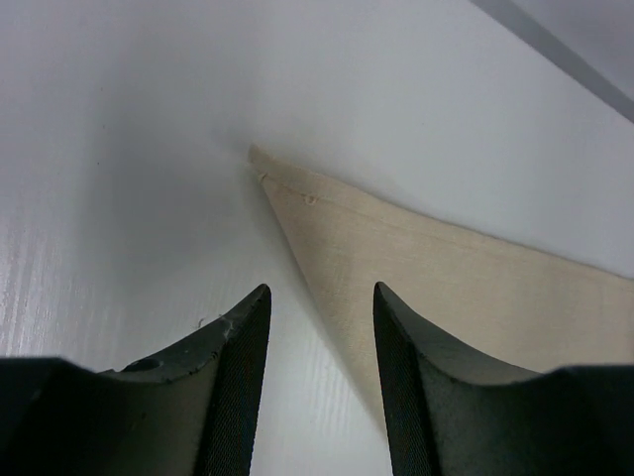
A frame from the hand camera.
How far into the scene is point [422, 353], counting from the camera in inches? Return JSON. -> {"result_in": 3.2}
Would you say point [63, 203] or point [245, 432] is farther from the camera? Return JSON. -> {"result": "point [63, 203]"}
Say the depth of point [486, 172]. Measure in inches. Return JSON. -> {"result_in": 10.2}
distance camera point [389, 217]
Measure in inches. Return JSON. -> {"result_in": 8.5}
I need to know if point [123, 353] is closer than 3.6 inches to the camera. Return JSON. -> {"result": false}
